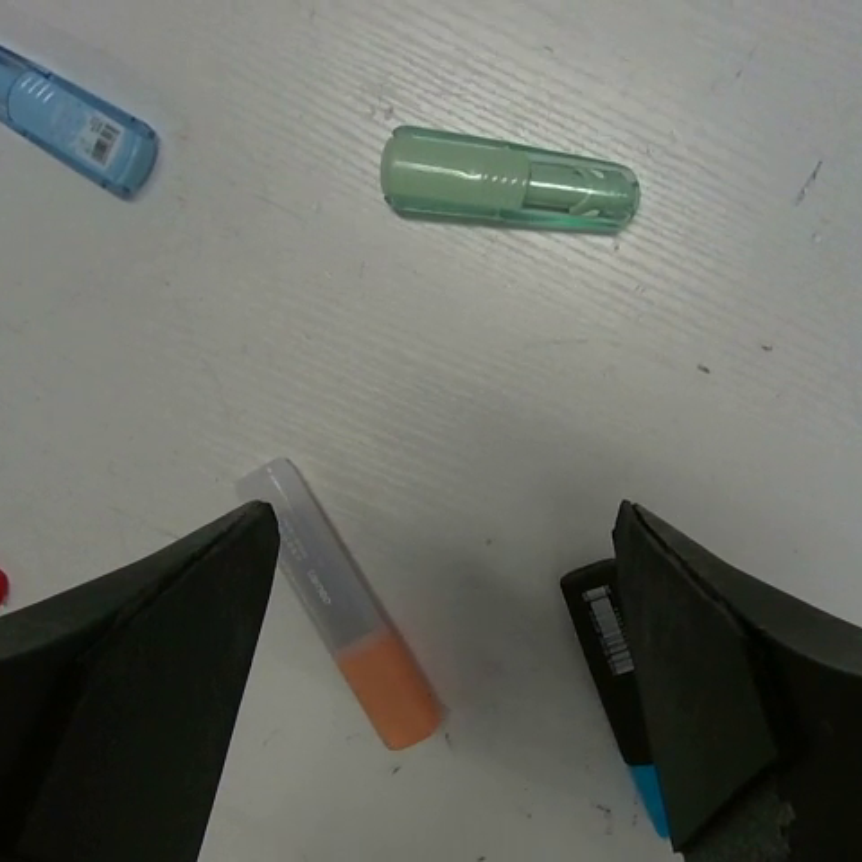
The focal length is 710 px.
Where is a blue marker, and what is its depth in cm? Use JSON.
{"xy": [97, 139], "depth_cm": 24.0}
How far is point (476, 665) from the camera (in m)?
0.271
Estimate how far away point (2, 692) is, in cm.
6.3
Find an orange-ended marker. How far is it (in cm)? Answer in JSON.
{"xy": [379, 668], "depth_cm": 25.8}
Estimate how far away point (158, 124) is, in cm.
25.0
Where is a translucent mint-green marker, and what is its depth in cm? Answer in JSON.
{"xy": [440, 175], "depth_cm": 23.0}
